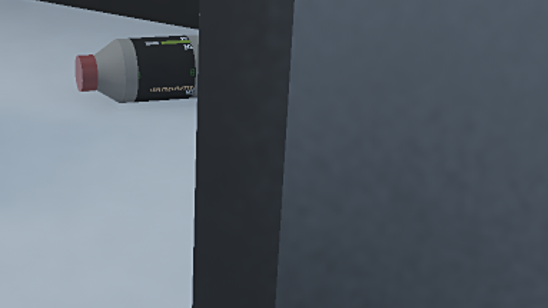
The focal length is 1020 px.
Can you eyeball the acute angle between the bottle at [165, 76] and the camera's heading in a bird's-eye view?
around 67°
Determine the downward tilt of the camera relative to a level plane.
around 19°
